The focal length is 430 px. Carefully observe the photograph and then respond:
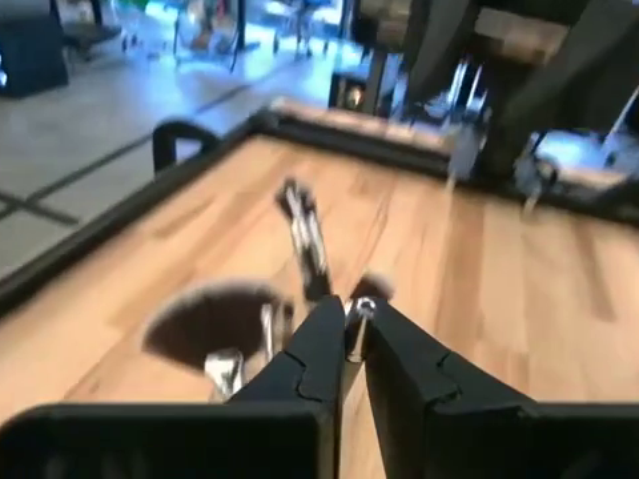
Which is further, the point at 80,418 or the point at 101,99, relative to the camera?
the point at 101,99

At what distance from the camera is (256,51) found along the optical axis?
13.335 feet

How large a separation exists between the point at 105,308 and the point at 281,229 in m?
0.196

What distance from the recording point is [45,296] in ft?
1.177

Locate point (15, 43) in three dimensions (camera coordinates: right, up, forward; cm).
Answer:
(-186.4, 120.3, 260.5)

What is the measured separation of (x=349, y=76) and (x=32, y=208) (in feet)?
5.321

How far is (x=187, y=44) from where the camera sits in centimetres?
363.1

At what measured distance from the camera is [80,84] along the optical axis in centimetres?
305.8

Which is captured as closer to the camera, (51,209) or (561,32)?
(561,32)

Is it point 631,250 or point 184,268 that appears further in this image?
point 631,250

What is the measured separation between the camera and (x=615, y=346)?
15.19 inches

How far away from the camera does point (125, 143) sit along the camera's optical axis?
7.900 feet

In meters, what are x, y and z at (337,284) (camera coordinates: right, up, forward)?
(0.017, -0.043, 0.414)

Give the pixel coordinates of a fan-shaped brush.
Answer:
(200,326)

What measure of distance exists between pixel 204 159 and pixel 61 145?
7.097 ft

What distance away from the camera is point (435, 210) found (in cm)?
55.1

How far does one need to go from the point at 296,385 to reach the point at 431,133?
721mm

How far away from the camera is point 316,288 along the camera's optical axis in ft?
0.973
